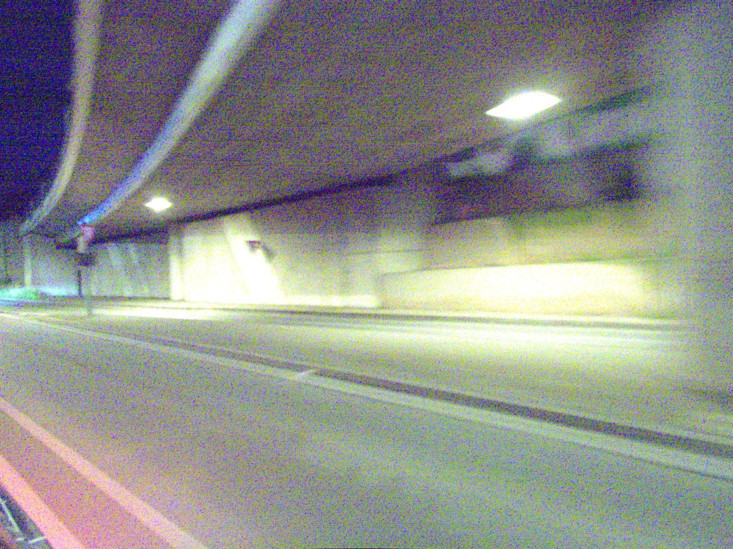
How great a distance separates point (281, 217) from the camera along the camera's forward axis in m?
21.3

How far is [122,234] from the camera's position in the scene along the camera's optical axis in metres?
32.0

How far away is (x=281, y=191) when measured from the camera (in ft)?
64.8

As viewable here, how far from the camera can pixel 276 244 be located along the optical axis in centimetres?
2158

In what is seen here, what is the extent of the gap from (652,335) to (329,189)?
44.4 feet

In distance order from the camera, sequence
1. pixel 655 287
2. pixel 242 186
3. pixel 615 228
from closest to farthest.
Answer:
pixel 655 287
pixel 615 228
pixel 242 186

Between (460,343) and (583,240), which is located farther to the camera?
(583,240)

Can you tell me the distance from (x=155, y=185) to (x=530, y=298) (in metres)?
13.8

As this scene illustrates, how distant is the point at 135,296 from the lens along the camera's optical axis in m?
32.6

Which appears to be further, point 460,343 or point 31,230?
point 31,230

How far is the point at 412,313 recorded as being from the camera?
51.9 ft

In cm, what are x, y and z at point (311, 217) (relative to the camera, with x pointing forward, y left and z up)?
(2013, 243, 244)

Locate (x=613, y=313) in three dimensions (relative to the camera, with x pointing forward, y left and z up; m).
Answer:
(12.55, -6.75, -1.04)

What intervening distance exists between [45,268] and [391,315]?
37.3m

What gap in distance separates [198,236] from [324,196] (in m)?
8.55

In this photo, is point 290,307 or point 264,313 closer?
point 264,313

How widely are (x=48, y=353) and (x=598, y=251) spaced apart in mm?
14550

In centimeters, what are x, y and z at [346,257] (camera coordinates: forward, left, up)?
(1890, 83, 67)

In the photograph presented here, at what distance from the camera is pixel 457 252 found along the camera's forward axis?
16.9 metres

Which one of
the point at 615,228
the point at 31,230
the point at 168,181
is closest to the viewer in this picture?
the point at 615,228

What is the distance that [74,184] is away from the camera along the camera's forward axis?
21.0 meters

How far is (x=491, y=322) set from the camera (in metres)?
13.2

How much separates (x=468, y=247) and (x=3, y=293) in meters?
43.2
